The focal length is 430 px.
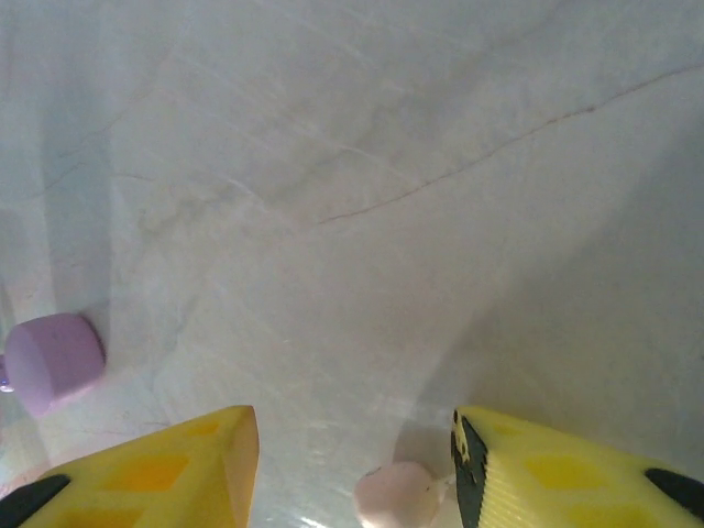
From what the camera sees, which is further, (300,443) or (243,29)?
(300,443)

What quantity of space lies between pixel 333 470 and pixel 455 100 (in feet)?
0.340

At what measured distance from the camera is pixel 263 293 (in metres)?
0.124

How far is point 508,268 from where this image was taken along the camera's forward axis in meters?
0.082

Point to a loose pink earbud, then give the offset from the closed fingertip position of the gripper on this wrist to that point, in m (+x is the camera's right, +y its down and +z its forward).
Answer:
(396,495), offset (0.010, 0.020, 0.009)

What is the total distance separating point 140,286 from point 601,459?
6.10 inches

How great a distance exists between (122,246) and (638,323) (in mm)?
165

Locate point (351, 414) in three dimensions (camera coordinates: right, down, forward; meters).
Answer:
(0.001, 0.040, 0.115)

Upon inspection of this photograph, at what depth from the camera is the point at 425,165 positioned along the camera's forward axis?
0.286ft

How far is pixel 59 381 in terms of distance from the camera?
0.593ft

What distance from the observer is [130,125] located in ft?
0.469

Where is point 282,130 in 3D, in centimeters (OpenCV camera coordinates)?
(-1.6, -3.3, 10.6)

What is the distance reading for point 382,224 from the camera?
0.096 m

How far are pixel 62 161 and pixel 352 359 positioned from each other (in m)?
0.152

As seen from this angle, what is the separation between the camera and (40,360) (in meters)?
0.178

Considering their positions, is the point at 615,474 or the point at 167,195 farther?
the point at 167,195

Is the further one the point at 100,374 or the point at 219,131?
the point at 100,374

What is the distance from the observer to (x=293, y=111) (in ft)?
0.337
